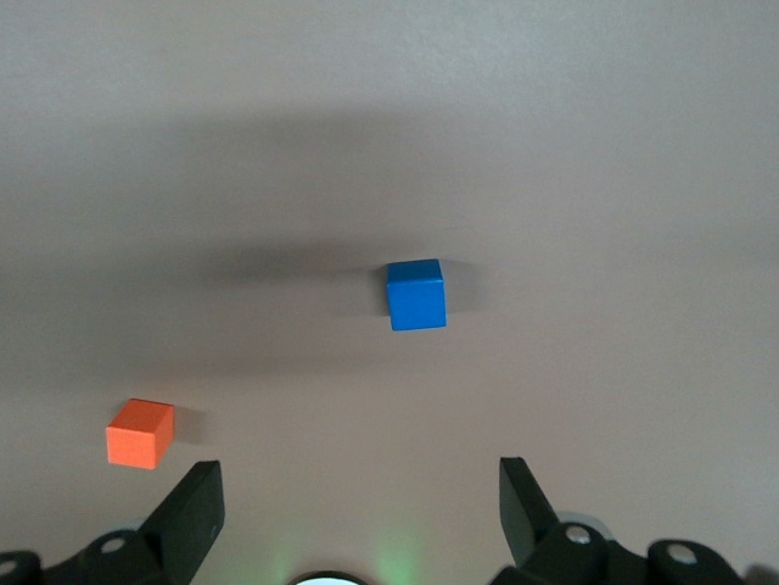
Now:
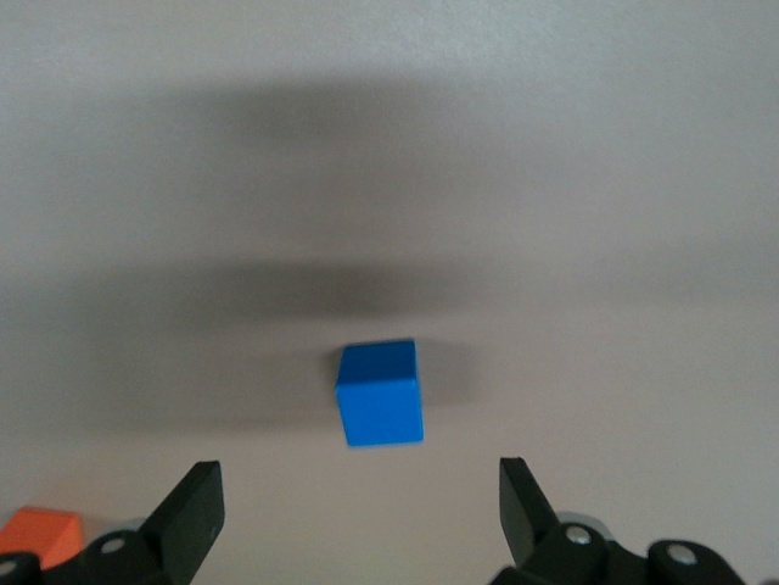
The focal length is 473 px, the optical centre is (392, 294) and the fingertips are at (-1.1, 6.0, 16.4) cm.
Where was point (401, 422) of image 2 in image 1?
[430, 310]
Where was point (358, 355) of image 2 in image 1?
[399, 266]
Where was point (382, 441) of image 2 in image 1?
[417, 326]
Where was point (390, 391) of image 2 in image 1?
[424, 287]
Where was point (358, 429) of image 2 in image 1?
[400, 317]
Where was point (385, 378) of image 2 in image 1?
[421, 278]
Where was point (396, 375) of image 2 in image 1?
[428, 277]
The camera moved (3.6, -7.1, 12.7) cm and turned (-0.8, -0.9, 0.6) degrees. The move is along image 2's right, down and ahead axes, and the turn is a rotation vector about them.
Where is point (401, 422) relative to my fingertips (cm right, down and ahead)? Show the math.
Match in image 1: (430, 310)
Lens distortion: small
Without the rotation = (430, 310) rotated by (0.8, 0.9, -0.6) degrees = (438, 303)
Disparity in y = 303 - 422 = -119 px
Pixels from centre = 303 - 294 = 9 px
Depth = (focal length * move down - pixels from centre * move ahead) / disparity = (473 * (-7.1) - 9 * 12.7) / (-119) = (-3358.3 - 114.3) / (-119) = -3472.6 / (-119) = 29.2 cm
Right of the camera = (x - centre x) * depth / focal length = (401 - 392) * 29.2 / 473 = 0.6 cm
Down from the camera = (y - centre y) * depth / focal length = (422 - 294) * 29.2 / 473 = 7.9 cm
From the fingertips = (right, down, depth) - fingertips = (0.6, 7.9, 29.2) - (-1.1, 6.0, 16.4) = (1.7, 1.9, 12.8) cm
If I closed now, would that point be between the fingertips? no
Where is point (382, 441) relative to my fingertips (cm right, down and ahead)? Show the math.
Match in image 1: (417, 326)
Lens distortion: small
Without the rotation = (417, 326) rotated by (0.8, 0.9, -0.6) degrees = (425, 319)
Disparity in y = 319 - 441 = -122 px
Pixels from centre = 319 - 294 = 25 px
Depth = (focal length * move down - pixels from centre * move ahead) / disparity = (473 * (-7.1) - 25 * 12.7) / (-122) = (-3358.3 - 317.5) / (-122) = -3675.8 / (-122) = 30.1 cm
Right of the camera = (x - centre x) * depth / focal length = (382 - 392) * 30.1 / 473 = -0.6 cm
Down from the camera = (y - centre y) * depth / focal length = (441 - 294) * 30.1 / 473 = 9.4 cm
From the fingertips = (right, down, depth) - fingertips = (-0.6, 9.4, 30.1) - (-1.1, 6.0, 16.4) = (0.5, 3.4, 13.7) cm
If I closed now, would that point be between the fingertips? no
